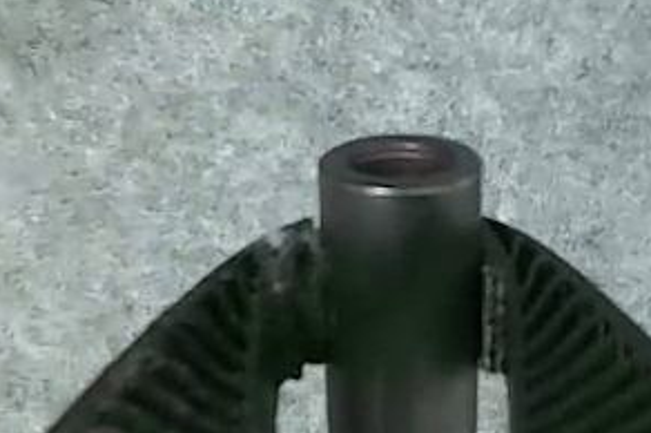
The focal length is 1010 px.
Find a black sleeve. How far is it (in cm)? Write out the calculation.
Position in the image: (400, 304)
Edges: (326, 301), (480, 301)
Span in the image = 480 - 326 = 154 px
Physical span ≈ 2.0 cm
Depth = focal length · physical span / span in the image = 1010 · 2.0 / 154 = 13.1 cm
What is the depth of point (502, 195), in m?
0.22
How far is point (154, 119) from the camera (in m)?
0.20
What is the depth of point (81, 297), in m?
0.21
